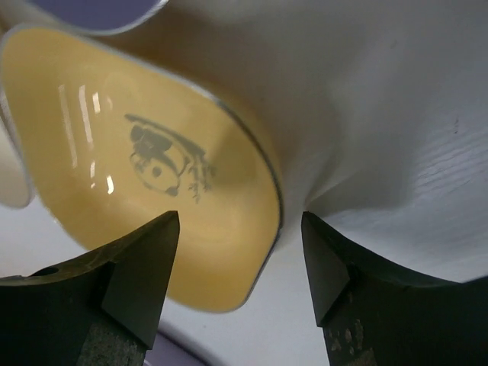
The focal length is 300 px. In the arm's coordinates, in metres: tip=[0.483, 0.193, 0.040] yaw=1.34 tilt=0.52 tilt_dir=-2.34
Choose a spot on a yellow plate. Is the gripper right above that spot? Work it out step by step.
Yellow plate: at (126, 144)
Where the gripper would land: (252, 202)
Error right in the image ≈ -0.079 m
Error up in the image ≈ 0.018 m
Image right, in the arm's axes = (cos(yaw), sin(yaw)) = (cos(1.34), sin(1.34)) = (0.229, 0.973)
Image up, in the arm's axes = (-sin(yaw), cos(yaw)) = (-0.973, 0.229)
Move = error right * image right + error up * image up = -0.079 * (0.229, 0.973) + 0.018 * (-0.973, 0.229) = (-0.036, -0.073) m
Goal = tip + move = (0.483, 0.193) + (-0.036, -0.073) = (0.447, 0.120) m
Distance to move = sqrt((-0.036)^2 + (-0.073)^2) = 0.081 m
Lined up (within 0.02 m)? 0.081 >= 0.02, so no
